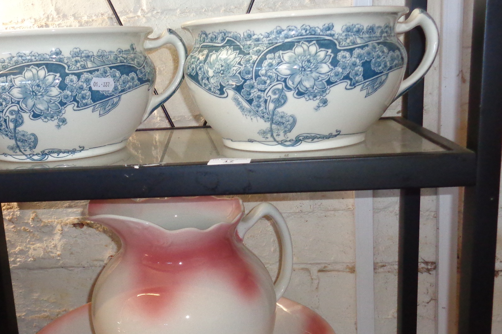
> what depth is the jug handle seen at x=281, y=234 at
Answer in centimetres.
114.3 centimetres
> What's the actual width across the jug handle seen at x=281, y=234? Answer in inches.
2.5 inches
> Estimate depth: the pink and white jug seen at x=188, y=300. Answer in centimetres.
102.4 centimetres
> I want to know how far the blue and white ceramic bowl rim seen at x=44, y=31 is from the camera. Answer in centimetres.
90.6 centimetres
